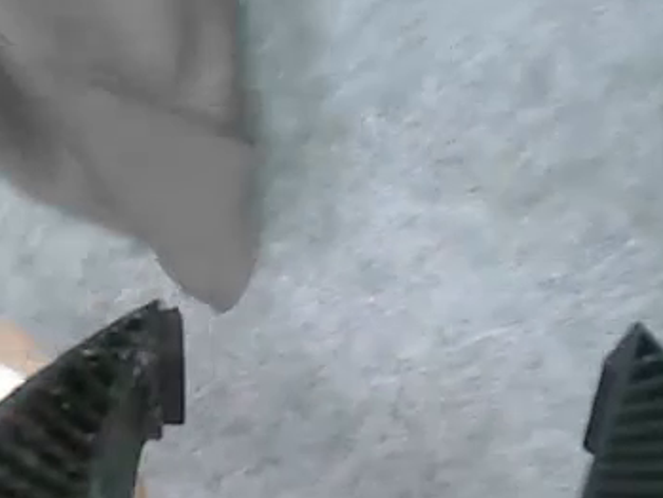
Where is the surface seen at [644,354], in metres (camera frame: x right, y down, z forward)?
(0.042, 0.014, 0.119)

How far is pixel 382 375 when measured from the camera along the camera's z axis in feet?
0.771

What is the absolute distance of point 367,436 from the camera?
244 mm

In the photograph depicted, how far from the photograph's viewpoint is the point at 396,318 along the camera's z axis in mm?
227

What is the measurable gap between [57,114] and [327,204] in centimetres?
6.9

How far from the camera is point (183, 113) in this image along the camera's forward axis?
0.201 metres

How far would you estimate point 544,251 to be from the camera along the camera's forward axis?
220 mm

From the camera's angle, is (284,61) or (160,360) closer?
(160,360)

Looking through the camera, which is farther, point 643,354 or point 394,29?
point 394,29

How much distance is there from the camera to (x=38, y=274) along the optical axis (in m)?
0.217

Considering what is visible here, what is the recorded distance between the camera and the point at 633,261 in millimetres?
222

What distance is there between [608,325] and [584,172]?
0.145 ft

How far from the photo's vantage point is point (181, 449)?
0.243 metres

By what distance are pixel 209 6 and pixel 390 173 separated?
58mm

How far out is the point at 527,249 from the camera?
8.64 inches

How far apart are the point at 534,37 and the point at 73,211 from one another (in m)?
0.117

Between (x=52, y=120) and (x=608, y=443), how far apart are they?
14.8 centimetres

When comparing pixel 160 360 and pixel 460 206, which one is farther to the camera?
pixel 460 206

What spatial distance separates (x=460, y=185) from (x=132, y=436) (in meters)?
0.120

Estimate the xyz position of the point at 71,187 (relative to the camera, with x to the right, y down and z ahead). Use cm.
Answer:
(-6.4, -1.5, 20.7)

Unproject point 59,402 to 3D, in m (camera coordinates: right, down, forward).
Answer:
(-0.035, 0.020, 0.108)
